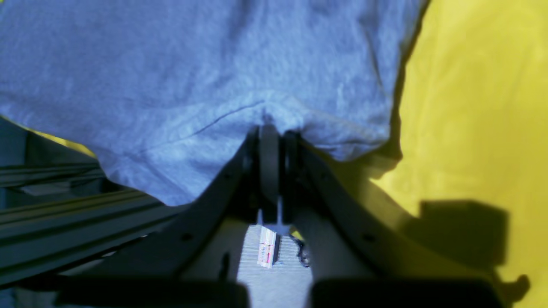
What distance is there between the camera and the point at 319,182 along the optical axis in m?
0.08

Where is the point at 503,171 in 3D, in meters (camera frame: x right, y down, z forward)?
(0.141, 0.010, 0.142)

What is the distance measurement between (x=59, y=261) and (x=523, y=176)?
0.45 meters

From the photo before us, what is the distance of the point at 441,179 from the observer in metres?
0.15

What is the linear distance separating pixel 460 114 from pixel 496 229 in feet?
0.24

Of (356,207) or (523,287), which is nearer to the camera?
(356,207)

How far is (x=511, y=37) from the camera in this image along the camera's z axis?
0.455 feet

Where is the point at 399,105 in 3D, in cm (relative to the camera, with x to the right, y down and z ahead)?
(8.6, -3.4, 16.3)

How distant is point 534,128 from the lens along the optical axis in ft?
0.45

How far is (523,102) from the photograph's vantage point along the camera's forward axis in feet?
0.45

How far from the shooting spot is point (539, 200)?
13.7cm

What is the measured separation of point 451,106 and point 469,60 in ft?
0.10

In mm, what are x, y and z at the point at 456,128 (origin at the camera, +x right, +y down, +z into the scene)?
(117, -17, 151)

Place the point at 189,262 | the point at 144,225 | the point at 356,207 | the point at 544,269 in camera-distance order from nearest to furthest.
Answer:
the point at 189,262 → the point at 356,207 → the point at 544,269 → the point at 144,225

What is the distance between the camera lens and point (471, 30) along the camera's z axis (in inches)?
5.72

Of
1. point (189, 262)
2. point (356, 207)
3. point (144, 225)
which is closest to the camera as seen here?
point (189, 262)

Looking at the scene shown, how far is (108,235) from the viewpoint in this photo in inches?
12.65

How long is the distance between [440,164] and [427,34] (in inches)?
3.42

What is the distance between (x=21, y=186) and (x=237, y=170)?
5.022ft

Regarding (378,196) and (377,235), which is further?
(378,196)

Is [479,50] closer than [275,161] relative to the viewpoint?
No

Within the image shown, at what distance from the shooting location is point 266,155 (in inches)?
3.76

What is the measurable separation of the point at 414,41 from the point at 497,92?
0.06m
